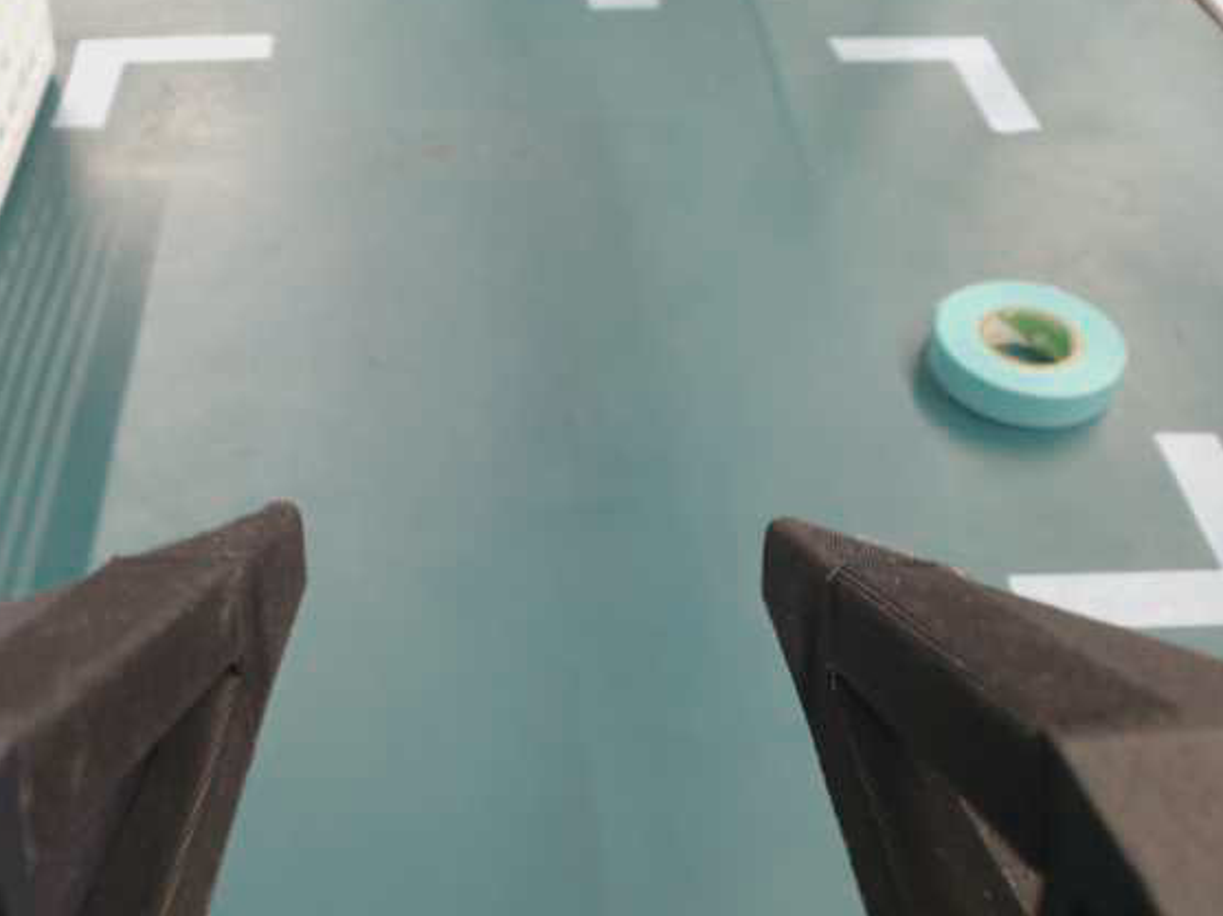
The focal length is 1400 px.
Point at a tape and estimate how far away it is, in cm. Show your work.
Location: (1026, 354)
Endpoints: (933, 335), (1120, 375)
Size in pixels = sqrt((1120 - 933)^2 + (375 - 335)^2) = 191 px
Physical size: about 5.3 cm
Distance from the camera = focal length * physical size / size in pixels = 1400 * 5.3 / 191 = 38.8 cm
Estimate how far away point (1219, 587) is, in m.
0.358
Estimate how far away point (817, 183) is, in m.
0.483
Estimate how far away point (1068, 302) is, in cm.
42.6
